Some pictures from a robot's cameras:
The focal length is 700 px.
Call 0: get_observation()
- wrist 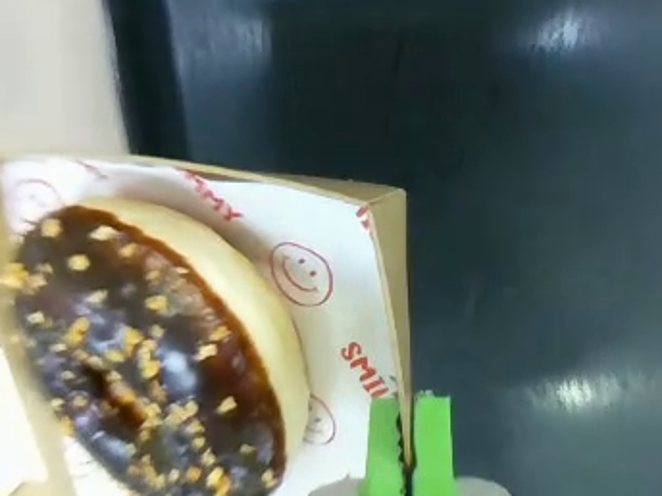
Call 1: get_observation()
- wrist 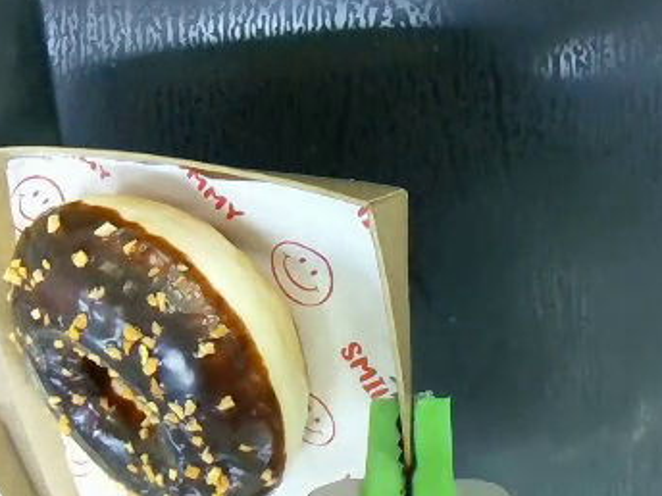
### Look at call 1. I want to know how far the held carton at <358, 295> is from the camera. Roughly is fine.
Roughly 15 centimeters

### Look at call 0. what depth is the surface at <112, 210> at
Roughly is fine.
Roughly 15 centimeters

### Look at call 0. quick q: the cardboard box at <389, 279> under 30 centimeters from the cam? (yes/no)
Yes

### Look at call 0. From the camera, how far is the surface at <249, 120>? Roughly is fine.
Roughly 30 centimeters

